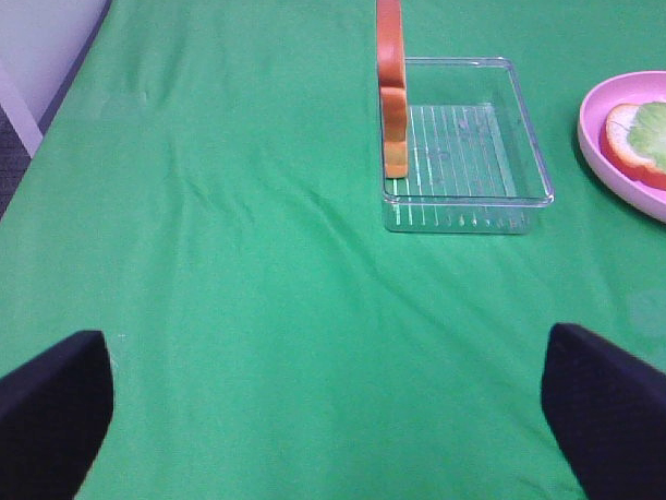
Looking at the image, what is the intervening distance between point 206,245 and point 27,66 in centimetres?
29.7

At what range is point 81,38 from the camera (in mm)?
632

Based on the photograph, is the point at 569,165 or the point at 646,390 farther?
the point at 569,165

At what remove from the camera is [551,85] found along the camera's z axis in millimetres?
580

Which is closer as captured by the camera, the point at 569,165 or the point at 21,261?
the point at 21,261

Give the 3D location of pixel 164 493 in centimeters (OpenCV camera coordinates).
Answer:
(-10.2, 14.7, 33.5)

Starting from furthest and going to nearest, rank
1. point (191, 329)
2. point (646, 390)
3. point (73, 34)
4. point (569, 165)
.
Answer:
point (73, 34) → point (569, 165) → point (191, 329) → point (646, 390)

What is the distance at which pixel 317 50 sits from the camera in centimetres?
61.7

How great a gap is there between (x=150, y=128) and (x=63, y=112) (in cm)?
9.5

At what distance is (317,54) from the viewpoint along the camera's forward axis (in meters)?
0.613

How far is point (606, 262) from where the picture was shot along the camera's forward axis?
44.1 cm

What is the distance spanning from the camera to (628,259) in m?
0.442

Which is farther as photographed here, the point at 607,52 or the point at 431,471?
the point at 607,52

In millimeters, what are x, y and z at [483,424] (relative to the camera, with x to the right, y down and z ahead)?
(98, 113, 361)

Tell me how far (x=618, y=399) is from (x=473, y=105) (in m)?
0.505

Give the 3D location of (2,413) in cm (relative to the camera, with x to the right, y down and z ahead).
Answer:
(-5.1, 2.5, 8.4)

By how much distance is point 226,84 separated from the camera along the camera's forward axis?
1.893 ft

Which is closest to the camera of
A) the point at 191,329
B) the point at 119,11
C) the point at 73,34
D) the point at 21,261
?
the point at 191,329

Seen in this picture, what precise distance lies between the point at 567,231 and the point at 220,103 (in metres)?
0.359

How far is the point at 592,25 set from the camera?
25.67 inches

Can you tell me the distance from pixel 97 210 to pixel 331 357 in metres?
0.246

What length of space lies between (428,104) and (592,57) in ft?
0.698

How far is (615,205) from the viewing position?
0.477m
